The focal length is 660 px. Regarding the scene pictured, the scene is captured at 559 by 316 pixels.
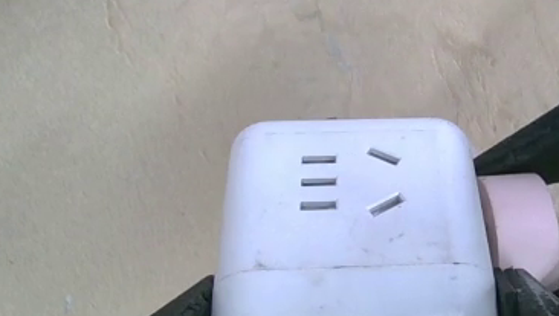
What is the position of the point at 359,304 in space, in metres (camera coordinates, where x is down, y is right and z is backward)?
(0.027, 0.015, -0.122)

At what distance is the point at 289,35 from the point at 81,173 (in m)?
0.104

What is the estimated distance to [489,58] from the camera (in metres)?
0.326

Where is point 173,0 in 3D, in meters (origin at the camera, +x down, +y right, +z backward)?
(-0.066, -0.043, -0.289)

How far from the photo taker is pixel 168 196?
10.79 inches

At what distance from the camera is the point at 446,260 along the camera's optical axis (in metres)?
0.126

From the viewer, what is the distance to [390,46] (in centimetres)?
31.2

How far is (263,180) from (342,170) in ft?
0.056

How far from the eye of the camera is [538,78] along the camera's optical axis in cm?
33.1

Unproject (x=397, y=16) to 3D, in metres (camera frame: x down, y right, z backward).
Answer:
(-0.069, 0.058, -0.316)

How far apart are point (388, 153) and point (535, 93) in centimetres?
21.7

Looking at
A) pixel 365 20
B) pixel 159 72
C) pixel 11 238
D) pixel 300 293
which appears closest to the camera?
pixel 300 293

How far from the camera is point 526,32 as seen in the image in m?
0.335

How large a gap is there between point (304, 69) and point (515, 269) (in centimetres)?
17.6

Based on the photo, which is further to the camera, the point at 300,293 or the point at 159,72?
the point at 159,72

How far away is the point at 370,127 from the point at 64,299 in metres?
0.157

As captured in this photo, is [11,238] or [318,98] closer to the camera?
[11,238]

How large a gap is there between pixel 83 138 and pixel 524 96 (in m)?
0.210

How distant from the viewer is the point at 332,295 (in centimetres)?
12.4

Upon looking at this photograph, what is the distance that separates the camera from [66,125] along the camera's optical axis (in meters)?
0.270

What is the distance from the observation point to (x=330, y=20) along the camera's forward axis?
1.005ft

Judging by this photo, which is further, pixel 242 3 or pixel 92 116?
pixel 242 3

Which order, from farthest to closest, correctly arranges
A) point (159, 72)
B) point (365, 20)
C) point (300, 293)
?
1. point (365, 20)
2. point (159, 72)
3. point (300, 293)
